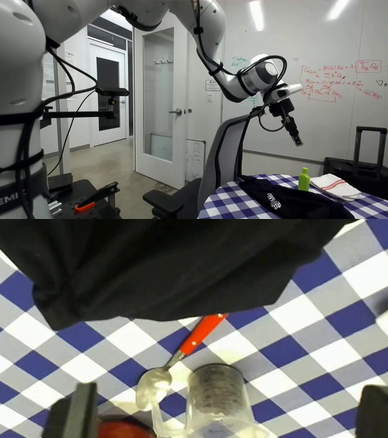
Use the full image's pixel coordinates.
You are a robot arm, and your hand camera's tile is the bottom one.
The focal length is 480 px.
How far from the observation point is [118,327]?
0.537 metres

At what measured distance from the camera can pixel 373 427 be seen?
159 millimetres

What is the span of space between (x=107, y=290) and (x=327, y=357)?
0.348 m

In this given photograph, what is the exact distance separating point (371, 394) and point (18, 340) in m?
0.461

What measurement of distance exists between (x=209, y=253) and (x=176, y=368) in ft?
0.911

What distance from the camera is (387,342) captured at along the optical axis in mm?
573

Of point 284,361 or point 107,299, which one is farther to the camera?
point 284,361

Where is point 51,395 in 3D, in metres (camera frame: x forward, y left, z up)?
(0.612, 0.189, -0.089)

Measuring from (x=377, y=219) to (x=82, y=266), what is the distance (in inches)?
11.07

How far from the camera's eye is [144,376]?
58.7cm

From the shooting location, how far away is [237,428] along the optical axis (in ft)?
1.765

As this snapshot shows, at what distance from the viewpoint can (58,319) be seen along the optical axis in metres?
0.331

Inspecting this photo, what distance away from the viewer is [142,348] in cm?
56.3

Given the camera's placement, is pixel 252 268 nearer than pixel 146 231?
No

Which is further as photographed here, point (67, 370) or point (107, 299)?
point (67, 370)

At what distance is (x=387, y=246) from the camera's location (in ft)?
1.577

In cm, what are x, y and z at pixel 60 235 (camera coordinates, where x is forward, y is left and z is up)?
(32.0, 9.2, 6.4)
